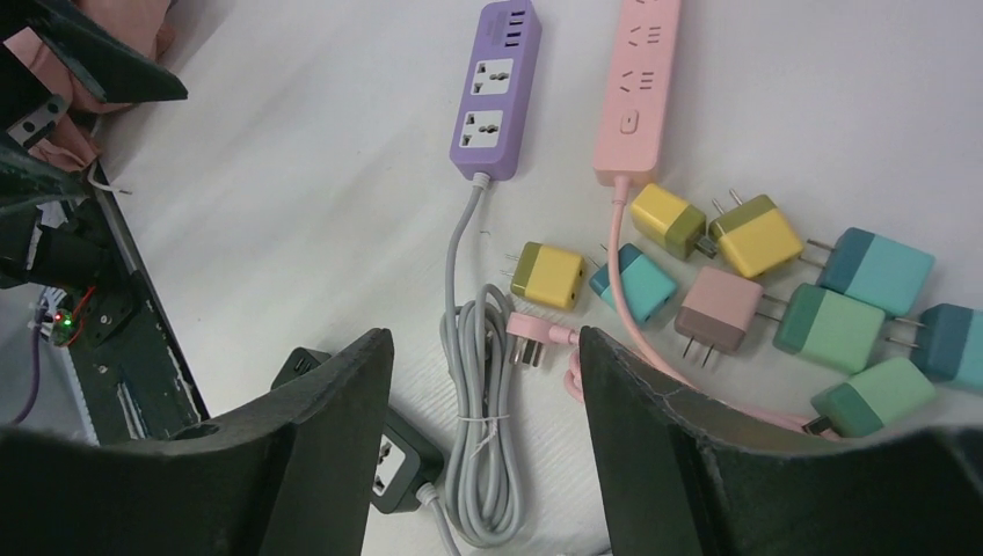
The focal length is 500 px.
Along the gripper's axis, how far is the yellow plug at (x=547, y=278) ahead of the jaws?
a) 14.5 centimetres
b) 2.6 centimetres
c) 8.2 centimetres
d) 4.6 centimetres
a
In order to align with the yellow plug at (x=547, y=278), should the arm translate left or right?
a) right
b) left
a
